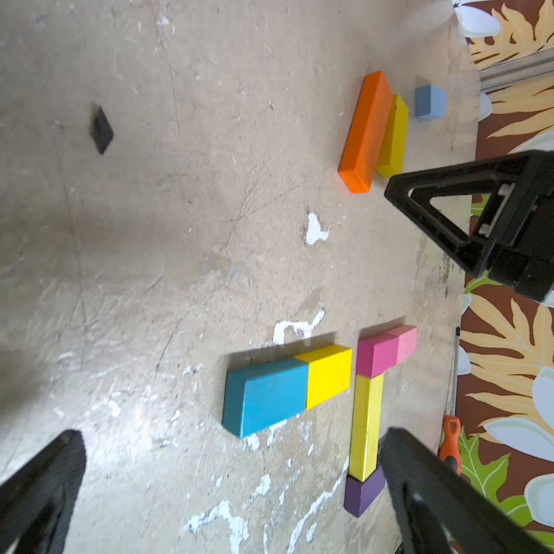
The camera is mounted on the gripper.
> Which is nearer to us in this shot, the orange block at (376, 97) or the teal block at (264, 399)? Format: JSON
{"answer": "teal block"}
